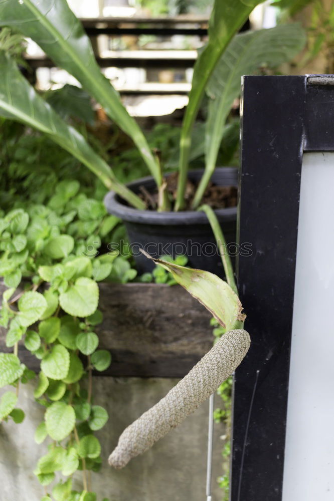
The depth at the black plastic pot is 131 cm.
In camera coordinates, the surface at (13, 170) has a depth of 174 cm.
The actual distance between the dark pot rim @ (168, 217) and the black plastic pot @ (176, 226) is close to 3 cm.
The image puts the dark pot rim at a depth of 129 cm.
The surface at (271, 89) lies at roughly 99 cm from the camera.
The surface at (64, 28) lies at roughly 131 cm from the camera.
